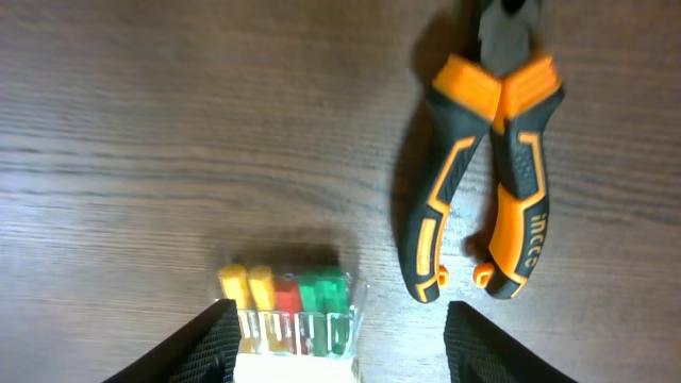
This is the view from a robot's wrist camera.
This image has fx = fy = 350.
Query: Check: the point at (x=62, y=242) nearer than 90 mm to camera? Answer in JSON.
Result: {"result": false}
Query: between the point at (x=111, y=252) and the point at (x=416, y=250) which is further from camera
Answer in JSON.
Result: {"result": "point at (x=111, y=252)"}
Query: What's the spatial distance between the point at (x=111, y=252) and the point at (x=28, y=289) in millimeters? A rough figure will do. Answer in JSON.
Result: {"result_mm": 59}
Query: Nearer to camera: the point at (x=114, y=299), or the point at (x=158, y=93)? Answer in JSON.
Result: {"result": "point at (x=158, y=93)"}
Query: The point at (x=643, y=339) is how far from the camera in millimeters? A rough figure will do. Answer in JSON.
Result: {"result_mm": 191}
